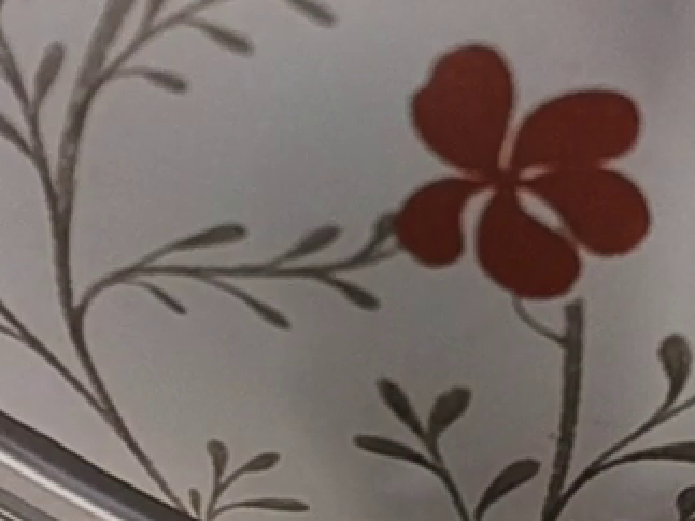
Which sits closer to the camera, the spot at column 123, row 513 or the spot at column 629, row 160, in this frame?
Answer: the spot at column 629, row 160
From this vantage point, how far off is the spot at column 220, row 97?
Answer: 4.5 cm
Check: the spot at column 300, row 438 nearer than 3 cm to camera? (Y/N)
Answer: N
What distance is the spot at column 491, row 334 from the camera at?
Answer: 5.5 cm
Is the spot at column 429, row 463 less than 4.7 cm from the camera? (Y/N)
Answer: N
Say how far the spot at column 491, row 334 is from the spot at column 629, row 160.
Answer: 1.8 cm
Give me the depth of the spot at column 138, row 403.
Answer: 6.8 cm
